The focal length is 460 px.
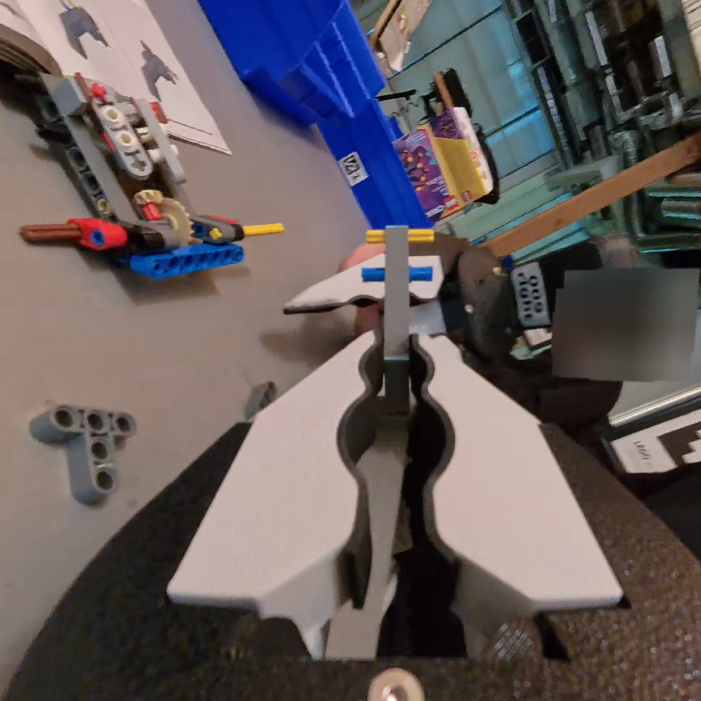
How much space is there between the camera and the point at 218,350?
0.204 metres

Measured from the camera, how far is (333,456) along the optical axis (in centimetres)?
8.7

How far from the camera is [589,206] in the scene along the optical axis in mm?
3705

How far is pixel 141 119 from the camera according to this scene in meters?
0.191

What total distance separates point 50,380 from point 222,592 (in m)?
0.093

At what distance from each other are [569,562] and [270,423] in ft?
0.204

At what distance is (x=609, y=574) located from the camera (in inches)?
2.40

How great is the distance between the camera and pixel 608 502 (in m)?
0.072

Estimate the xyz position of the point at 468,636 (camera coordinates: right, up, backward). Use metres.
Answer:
(0.068, -0.163, -0.239)

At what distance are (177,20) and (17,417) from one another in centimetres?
32.9

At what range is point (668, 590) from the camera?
0.058 m

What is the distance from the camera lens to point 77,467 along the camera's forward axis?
4.74 inches

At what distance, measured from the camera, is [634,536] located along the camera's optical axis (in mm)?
66

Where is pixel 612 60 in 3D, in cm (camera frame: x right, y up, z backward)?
(282.6, 303.8, -486.5)

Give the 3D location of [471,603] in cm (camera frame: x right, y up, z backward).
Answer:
(1.9, -3.9, -6.5)
